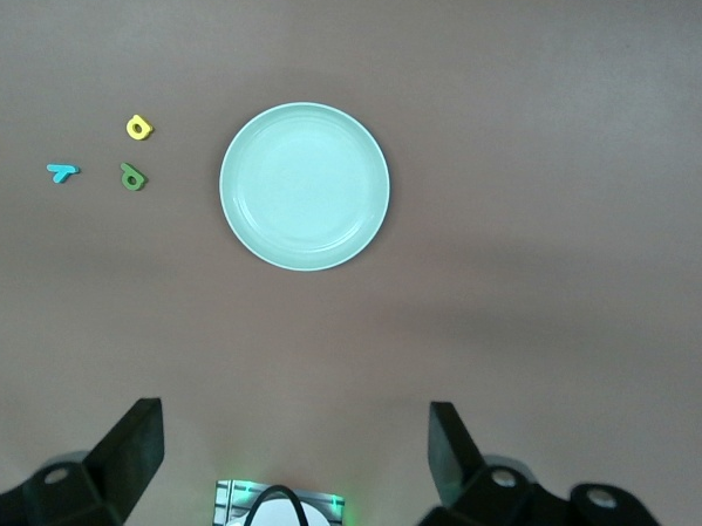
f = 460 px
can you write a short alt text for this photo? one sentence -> a pale turquoise plate and three small colorful letters sit on a plain surface in front of a robot gripper.
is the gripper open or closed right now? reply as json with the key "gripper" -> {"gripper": "open"}
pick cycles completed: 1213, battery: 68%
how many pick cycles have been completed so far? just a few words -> 1213 pick cycles
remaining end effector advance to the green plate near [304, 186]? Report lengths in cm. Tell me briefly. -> 40.1 centimeters along the approach axis.
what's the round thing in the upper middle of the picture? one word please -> plate
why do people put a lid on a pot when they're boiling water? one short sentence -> a lid traps heat so the water boils faster.
